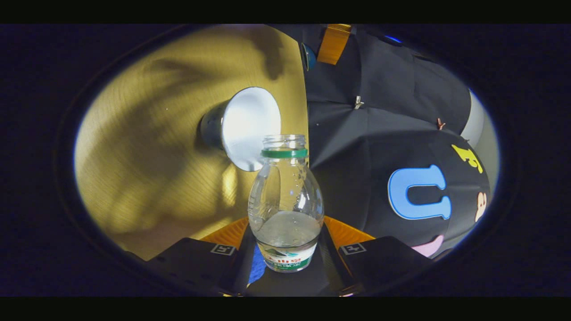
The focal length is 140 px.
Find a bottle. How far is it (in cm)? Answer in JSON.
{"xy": [286, 199], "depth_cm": 9.9}
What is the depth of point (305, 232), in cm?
10.2
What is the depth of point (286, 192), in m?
0.099
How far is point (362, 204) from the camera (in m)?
0.452
